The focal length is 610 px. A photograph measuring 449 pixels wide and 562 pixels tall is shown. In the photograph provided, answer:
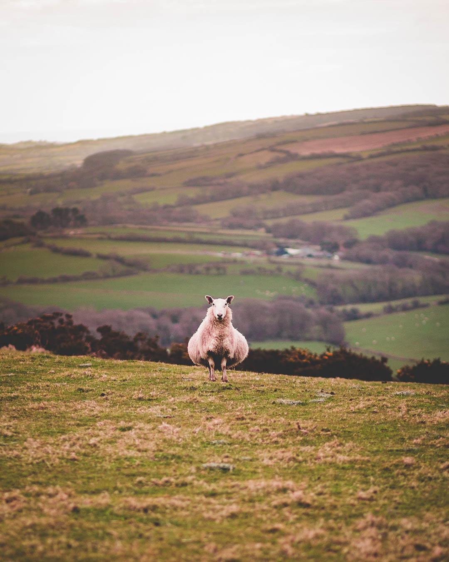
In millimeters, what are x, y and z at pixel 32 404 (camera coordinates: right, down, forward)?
(-5113, 3267, 16297)

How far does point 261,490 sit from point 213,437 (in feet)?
10.2

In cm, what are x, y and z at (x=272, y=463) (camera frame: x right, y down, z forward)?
(96, 362, 1216)

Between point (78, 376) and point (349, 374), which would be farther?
point (349, 374)

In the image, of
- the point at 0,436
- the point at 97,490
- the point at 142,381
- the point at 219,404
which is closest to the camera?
the point at 97,490

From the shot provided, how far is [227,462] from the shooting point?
39.9 feet

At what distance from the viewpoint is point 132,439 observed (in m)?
13.3

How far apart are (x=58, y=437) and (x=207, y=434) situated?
3287 millimetres

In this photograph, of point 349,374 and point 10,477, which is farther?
point 349,374

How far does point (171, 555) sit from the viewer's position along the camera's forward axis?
332 inches

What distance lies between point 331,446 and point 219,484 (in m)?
3.37

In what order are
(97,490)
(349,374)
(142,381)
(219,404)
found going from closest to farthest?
(97,490), (219,404), (142,381), (349,374)

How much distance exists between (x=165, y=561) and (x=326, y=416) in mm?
8445

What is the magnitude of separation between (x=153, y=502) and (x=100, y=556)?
179 centimetres

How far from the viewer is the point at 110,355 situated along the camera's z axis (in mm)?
32375

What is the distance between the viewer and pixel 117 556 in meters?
8.38

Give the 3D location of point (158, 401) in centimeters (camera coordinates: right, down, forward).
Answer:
(-184, 336, 1716)

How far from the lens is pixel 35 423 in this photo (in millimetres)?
14547

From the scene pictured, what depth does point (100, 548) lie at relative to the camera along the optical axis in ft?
28.1

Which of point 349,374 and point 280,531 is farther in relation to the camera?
point 349,374

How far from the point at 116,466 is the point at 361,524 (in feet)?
15.8

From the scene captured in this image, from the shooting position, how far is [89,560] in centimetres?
830

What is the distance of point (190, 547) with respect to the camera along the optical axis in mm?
8672
